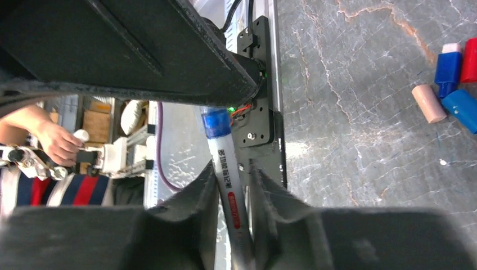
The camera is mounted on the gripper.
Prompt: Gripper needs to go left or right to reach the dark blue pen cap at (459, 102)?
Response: right

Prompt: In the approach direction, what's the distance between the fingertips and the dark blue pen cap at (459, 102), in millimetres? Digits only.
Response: 45

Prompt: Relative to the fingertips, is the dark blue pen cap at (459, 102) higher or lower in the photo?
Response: higher

